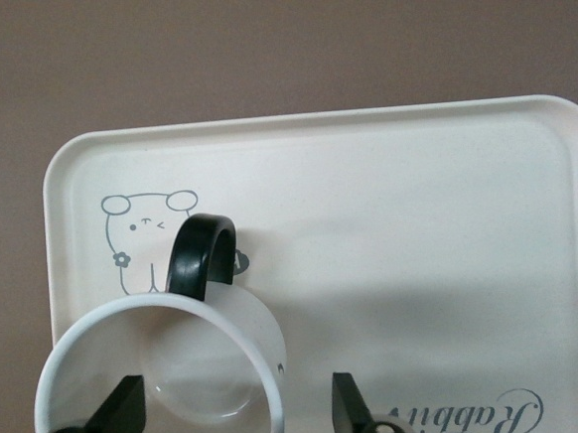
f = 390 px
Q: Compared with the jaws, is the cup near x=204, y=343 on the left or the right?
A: Left, I think.
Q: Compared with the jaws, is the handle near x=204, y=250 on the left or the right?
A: Left, I think.
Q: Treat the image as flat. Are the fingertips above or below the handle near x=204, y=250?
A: In the image, the fingertips are below the handle near x=204, y=250.
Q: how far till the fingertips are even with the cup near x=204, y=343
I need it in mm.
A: Around 57 mm to go.
